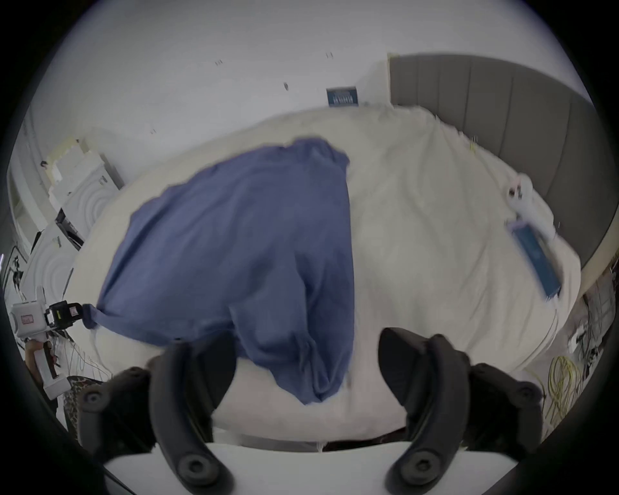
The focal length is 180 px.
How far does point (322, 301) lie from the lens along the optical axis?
0.185 metres

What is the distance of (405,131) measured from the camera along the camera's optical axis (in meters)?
0.412

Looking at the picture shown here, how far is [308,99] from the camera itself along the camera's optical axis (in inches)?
32.82

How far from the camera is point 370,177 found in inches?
11.72

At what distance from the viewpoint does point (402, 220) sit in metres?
0.233

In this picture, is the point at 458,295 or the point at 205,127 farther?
the point at 205,127

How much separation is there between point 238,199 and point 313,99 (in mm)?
936

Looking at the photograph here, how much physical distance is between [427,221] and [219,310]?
29.7 cm

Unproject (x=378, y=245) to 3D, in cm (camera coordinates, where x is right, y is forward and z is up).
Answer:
(8.6, 21.8, 0.3)

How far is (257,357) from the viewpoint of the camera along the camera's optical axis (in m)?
0.148

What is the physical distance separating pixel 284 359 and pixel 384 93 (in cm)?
130.9

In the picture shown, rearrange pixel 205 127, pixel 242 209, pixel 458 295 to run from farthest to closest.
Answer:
pixel 205 127, pixel 242 209, pixel 458 295

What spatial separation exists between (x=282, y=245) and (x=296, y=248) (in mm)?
21

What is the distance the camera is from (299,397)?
0.129 meters

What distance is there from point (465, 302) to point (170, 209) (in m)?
0.604

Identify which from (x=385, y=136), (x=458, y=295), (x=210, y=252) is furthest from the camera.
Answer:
(x=385, y=136)

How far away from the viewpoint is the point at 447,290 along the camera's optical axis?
165 mm

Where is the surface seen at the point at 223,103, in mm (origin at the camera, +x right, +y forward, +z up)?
(-518, 788, 865)

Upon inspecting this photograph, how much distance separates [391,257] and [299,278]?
0.110 m

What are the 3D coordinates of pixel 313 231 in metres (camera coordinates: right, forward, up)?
(0.005, 0.240, 0.021)

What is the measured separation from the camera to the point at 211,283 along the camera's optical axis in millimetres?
222

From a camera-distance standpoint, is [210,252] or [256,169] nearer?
[210,252]

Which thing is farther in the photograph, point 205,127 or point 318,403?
point 205,127
